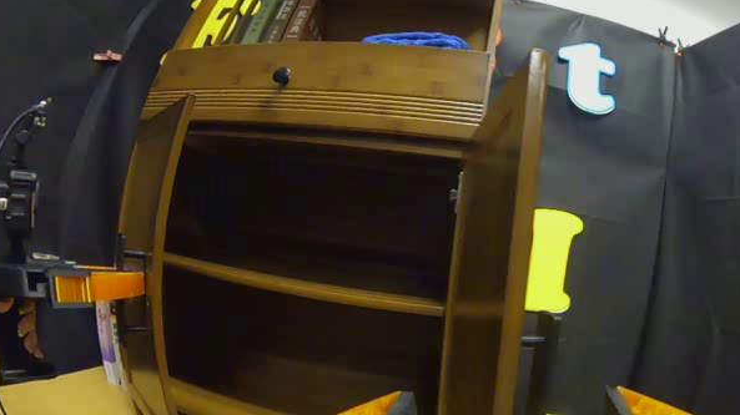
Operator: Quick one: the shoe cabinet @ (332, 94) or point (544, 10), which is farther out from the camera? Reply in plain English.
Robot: Between point (544, 10) and the shoe cabinet @ (332, 94), the one lying at greater depth is point (544, 10).
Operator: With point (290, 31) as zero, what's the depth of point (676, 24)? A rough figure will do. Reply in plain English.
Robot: The offset in depth of point (676, 24) relative to point (290, 31) is 31 cm.
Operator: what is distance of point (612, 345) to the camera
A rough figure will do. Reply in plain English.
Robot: By my estimate, point (612, 345) is 99 cm from the camera.
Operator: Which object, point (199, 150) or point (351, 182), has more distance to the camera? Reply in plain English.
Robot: Depth comparison of point (199, 150) and point (351, 182): the farther is point (351, 182).
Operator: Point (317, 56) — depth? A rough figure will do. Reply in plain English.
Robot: The estimated depth of point (317, 56) from the camera is 57 cm.
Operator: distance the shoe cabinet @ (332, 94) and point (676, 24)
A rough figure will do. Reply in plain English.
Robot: The Euclidean distance from the shoe cabinet @ (332, 94) to point (676, 24) measures 168 cm.
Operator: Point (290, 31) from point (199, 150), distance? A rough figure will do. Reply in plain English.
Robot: The actual distance between point (290, 31) and point (199, 150) is close to 39 cm.
